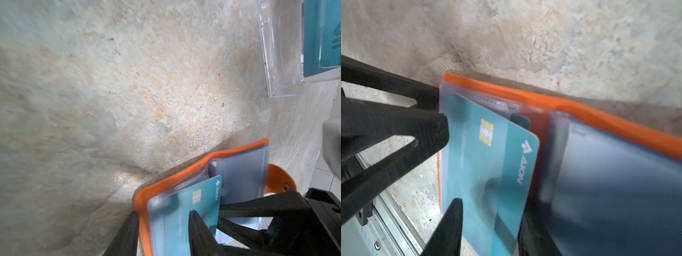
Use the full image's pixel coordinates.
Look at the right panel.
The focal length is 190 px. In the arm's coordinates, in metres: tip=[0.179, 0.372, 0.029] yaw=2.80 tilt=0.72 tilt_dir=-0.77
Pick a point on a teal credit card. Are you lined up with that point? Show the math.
Teal credit card: at (489, 167)
Where the gripper would land, going straight down: (485, 208)
Gap right in the image ≈ 0.003 m
Gap up in the image ≈ 0.022 m
Image right, in the arm's axes = (cos(yaw), sin(yaw)) = (cos(2.80), sin(2.80)) = (-0.942, 0.335)
Image up, in the arm's axes = (-sin(yaw), cos(yaw)) = (-0.335, -0.942)
Move = gap right * image right + gap up * image up = 0.003 * (-0.942, 0.335) + 0.022 * (-0.335, -0.942) = (-0.010, -0.020) m
Goal = tip + move = (0.179, 0.372) + (-0.010, -0.020) = (0.169, 0.352) m
Length of the move = sqrt((-0.010)^2 + (-0.020)^2) = 0.022 m
Lined up (within 0.02 m)? 0.022 >= 0.02, so no
